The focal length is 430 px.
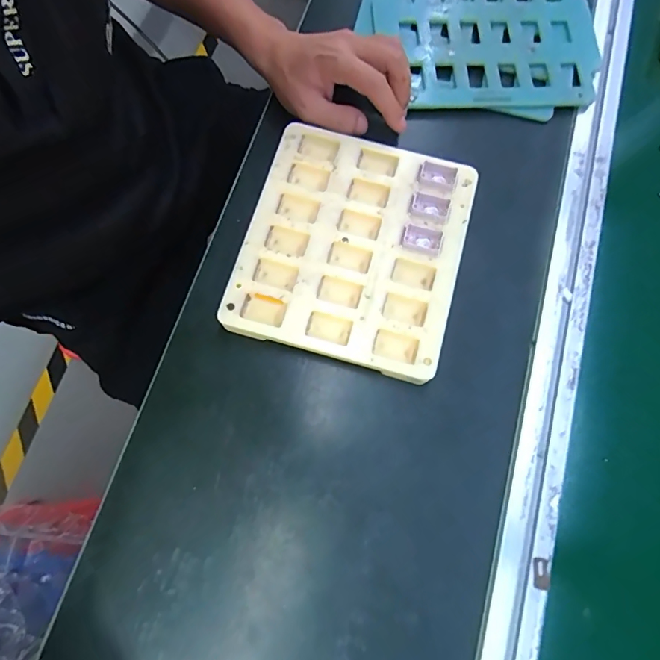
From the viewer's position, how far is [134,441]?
334mm

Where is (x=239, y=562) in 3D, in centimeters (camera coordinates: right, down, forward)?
(-6.7, 17.2, 31.9)

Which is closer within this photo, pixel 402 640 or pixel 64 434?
pixel 402 640

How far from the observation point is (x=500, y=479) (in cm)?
34.1

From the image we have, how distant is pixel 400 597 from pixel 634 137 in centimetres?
66.2

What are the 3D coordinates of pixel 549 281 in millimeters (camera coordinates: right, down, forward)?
(196, -44, 384)

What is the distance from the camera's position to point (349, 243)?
364mm

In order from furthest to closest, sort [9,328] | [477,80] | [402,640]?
[9,328] > [477,80] > [402,640]

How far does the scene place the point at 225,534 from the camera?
323 mm

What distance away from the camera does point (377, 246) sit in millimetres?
364

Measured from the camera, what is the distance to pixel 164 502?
32.5cm

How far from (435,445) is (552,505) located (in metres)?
0.10

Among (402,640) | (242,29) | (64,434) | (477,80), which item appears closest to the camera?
(402,640)

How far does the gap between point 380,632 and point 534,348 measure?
9.90 inches

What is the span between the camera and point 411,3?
45.6 cm

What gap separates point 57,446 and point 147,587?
849 millimetres

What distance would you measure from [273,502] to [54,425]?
0.93m

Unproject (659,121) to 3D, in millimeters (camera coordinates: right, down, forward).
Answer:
(424, -269, 554)

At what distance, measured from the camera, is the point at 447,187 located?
1.234 feet

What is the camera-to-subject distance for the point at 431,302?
35.0 centimetres

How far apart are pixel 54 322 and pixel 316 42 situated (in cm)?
41.6

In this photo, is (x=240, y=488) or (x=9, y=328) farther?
(x=9, y=328)

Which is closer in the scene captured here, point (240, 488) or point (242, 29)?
point (240, 488)
